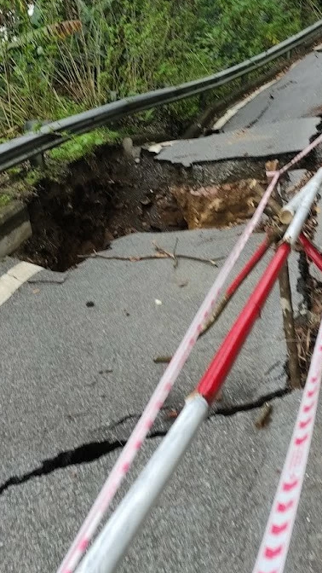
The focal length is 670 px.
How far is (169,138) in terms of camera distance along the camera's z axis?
28.2 feet

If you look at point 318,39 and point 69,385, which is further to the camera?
point 318,39

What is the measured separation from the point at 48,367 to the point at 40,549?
125 centimetres

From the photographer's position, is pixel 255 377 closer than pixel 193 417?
No

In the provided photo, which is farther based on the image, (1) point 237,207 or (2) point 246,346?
(1) point 237,207

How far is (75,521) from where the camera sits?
2.46 metres

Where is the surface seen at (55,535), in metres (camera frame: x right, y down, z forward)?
(-0.37, 0.85, 2.40)

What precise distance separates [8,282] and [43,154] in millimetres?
1885

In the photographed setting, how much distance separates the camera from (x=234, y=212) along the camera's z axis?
19.6 ft

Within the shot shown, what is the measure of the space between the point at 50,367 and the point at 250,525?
58.3 inches

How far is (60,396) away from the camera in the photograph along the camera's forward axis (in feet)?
10.6

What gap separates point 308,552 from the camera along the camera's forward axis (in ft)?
7.11

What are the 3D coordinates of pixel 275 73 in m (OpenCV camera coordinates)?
(2.17, -4.02, 12.35)

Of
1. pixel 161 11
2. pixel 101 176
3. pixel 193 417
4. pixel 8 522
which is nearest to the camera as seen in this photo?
pixel 193 417

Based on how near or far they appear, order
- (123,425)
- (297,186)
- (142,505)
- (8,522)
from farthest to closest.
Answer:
(297,186)
(123,425)
(8,522)
(142,505)

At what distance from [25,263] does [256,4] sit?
13.3 m

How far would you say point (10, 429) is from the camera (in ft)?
9.82

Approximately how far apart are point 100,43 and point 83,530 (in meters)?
7.83

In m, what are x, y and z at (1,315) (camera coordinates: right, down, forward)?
(-0.97, 0.17, 4.09)

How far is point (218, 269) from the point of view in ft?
14.9

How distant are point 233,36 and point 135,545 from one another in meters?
14.2

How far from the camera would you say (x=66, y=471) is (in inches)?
107

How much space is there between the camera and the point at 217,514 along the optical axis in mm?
2414
